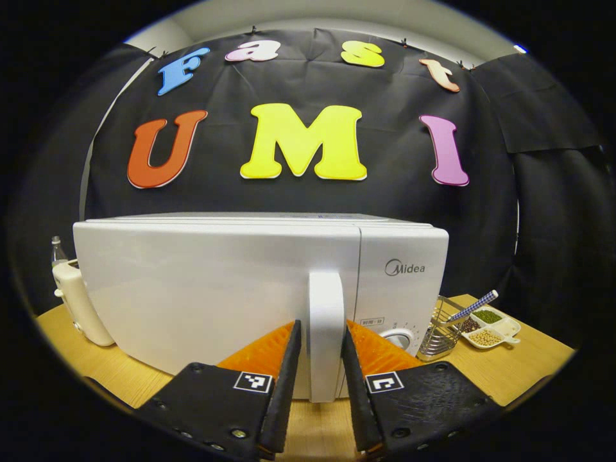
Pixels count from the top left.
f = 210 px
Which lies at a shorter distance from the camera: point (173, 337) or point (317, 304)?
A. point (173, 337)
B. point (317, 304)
B
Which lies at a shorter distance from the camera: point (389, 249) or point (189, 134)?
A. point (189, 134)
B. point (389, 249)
B
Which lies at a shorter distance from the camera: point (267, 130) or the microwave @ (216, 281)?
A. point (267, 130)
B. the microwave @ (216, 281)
B
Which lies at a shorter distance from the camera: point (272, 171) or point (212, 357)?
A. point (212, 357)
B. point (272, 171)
A
